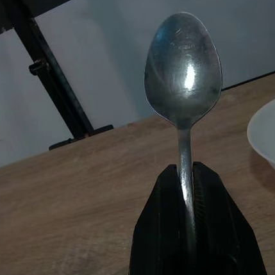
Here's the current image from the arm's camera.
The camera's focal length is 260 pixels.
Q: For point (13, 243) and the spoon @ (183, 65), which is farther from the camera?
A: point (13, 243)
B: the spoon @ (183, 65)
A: A
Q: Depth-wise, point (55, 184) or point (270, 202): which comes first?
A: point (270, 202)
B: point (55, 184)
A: A
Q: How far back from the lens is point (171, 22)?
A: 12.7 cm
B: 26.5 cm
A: A
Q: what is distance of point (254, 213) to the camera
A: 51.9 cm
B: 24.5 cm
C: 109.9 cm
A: B
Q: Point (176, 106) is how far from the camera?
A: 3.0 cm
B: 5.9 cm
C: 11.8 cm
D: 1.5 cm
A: C
